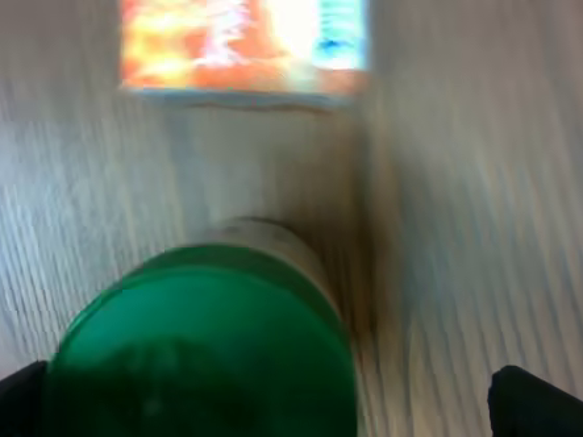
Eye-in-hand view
The planar move that aligns the end effector with the green-lidded jar near (202, 378) is 0.015m left and 0.015m up.
